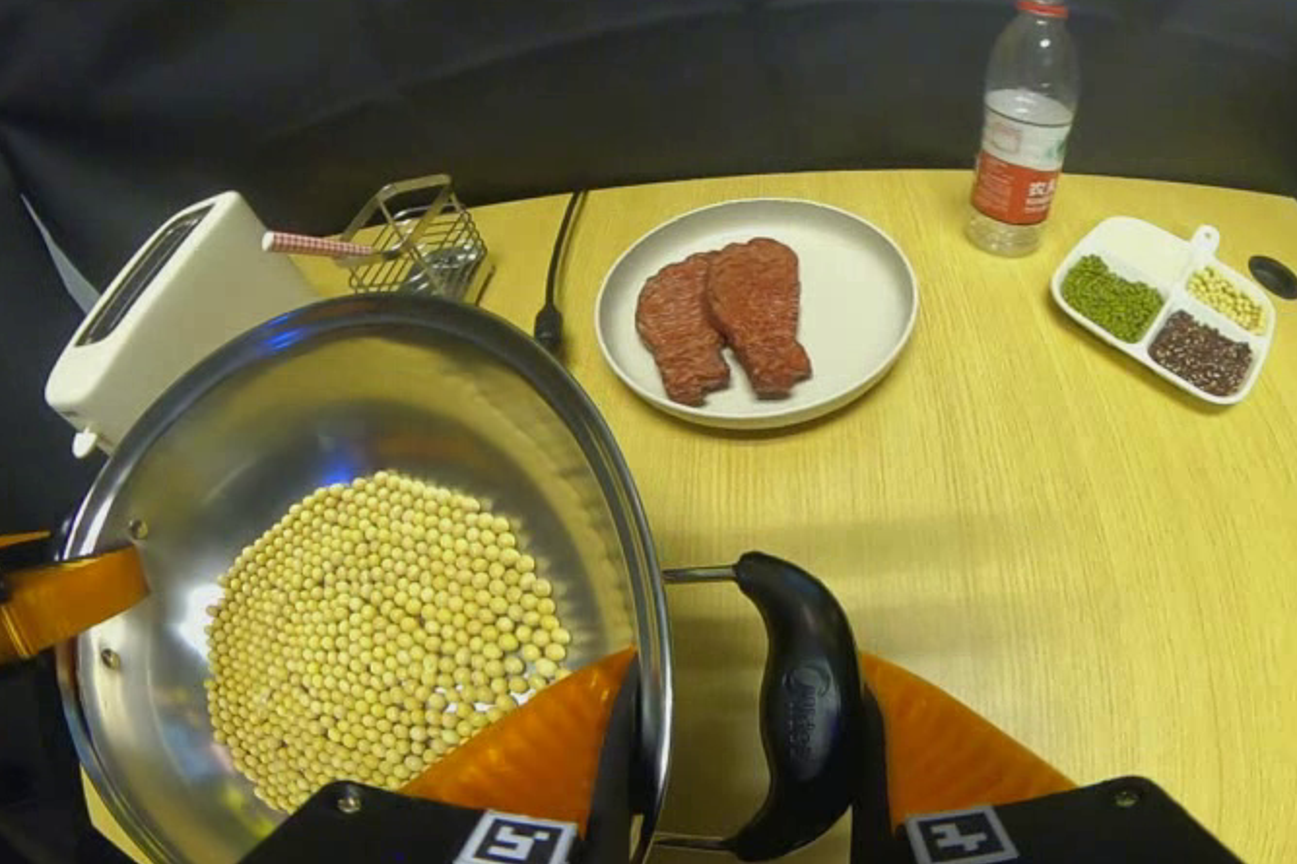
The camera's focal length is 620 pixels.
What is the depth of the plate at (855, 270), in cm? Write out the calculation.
Actual size ≈ 20.7 cm
Opposite edges: (597, 313), (915, 313)
Apparent size = 915 − 597 = 318 px
Distance from the camera = focal length × actual size / apparent size = 620 × 20.7 / 318 = 40.4 cm
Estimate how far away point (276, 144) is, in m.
0.43
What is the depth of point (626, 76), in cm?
44.1
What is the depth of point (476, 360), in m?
0.19
